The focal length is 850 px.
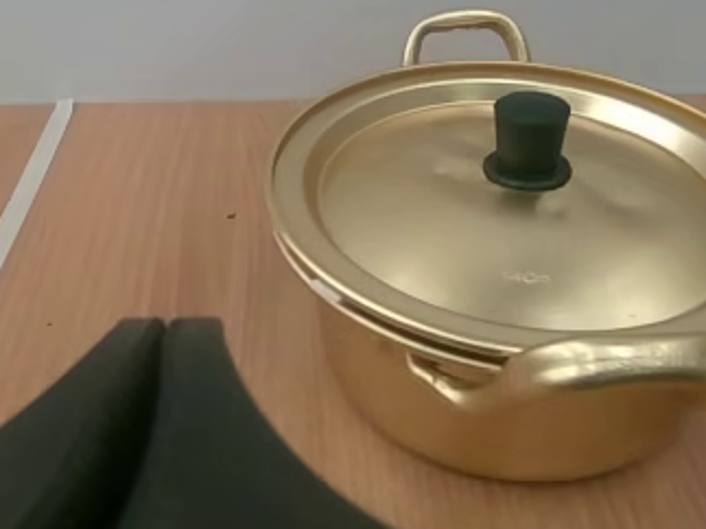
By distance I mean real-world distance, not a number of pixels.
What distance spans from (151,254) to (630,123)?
203mm

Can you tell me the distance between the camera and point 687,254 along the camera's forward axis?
26.3 centimetres

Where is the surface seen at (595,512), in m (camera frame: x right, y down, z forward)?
(0.073, 0.074, 0.275)

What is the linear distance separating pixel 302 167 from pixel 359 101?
49 millimetres

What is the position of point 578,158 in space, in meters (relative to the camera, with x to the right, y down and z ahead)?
(0.076, -0.037, 0.295)

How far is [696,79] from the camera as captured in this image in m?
0.489

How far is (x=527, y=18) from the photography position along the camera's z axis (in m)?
0.461

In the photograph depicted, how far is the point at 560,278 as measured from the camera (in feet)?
0.821

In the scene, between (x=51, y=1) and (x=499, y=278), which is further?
(x=51, y=1)

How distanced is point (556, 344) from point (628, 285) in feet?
0.176

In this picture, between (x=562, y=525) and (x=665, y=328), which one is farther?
(x=562, y=525)

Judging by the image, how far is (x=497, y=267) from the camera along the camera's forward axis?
253 mm

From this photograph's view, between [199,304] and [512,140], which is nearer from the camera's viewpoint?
[512,140]

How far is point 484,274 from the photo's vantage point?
0.822 ft

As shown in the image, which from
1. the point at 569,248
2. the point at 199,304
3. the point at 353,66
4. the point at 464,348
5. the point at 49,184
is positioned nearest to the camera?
the point at 464,348

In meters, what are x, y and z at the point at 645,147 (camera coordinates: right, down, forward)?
(0.105, -0.043, 0.315)

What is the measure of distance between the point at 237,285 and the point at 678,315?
0.580 feet

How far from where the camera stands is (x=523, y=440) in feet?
0.834

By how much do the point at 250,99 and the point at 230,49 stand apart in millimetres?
34

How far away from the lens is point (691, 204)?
28.4cm

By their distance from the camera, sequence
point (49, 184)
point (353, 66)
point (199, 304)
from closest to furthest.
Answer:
point (199, 304) < point (49, 184) < point (353, 66)

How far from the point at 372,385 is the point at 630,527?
86 mm

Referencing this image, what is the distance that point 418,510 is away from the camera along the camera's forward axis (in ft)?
0.896
